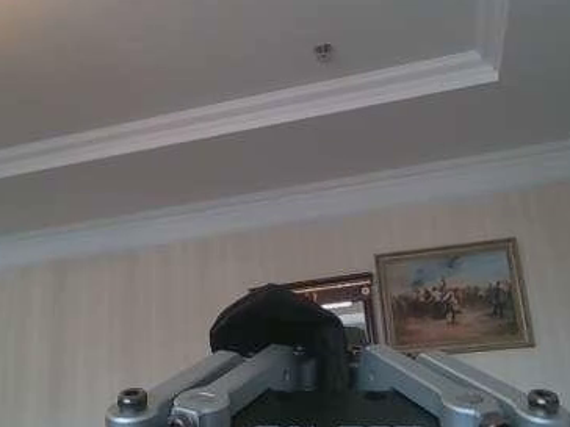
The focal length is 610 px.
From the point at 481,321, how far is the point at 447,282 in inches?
11.07

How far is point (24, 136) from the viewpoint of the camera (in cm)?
316.8

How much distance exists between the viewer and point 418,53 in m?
2.72

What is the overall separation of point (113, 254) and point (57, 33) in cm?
204.5

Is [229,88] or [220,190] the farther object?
[220,190]

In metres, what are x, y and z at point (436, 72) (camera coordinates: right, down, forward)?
(0.690, -0.645, 2.791)

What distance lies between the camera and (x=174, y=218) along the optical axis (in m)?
4.08

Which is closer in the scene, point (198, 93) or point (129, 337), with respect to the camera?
point (198, 93)

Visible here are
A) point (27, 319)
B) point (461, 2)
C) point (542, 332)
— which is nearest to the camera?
point (461, 2)

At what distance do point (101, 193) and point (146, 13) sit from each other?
163.1 cm

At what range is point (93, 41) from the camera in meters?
2.43

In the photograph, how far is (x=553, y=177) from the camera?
350.0 centimetres

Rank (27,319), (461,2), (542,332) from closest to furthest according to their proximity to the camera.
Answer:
(461,2)
(542,332)
(27,319)

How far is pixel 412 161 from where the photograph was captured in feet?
11.82

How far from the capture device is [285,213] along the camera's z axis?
388.1 cm

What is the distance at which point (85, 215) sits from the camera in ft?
13.19

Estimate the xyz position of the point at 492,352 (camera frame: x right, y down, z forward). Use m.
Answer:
(1.124, 0.755, 3.342)

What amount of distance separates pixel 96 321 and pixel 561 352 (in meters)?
2.81

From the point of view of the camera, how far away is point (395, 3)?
2350 millimetres

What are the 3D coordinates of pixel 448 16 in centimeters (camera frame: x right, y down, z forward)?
(66.1, -79.9, 245.8)

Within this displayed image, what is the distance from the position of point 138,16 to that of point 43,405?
2.78 m

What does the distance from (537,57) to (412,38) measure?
21.36 inches

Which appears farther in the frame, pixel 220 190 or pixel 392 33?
pixel 220 190
